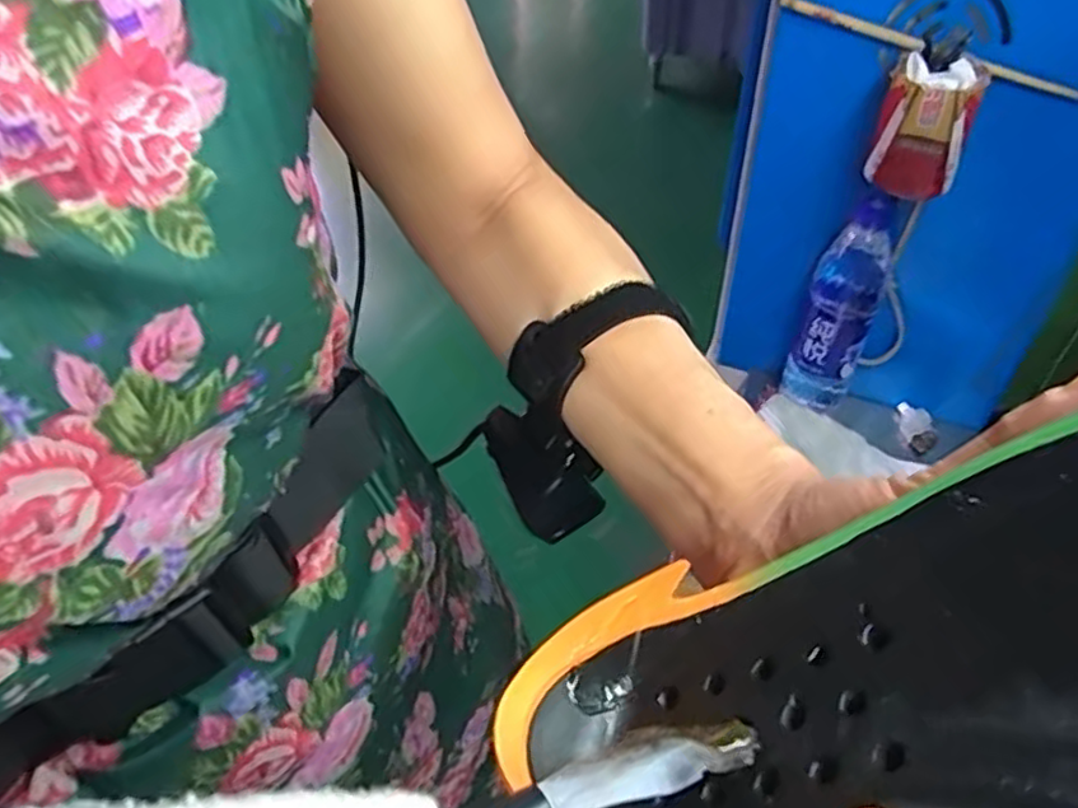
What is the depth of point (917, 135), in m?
0.561
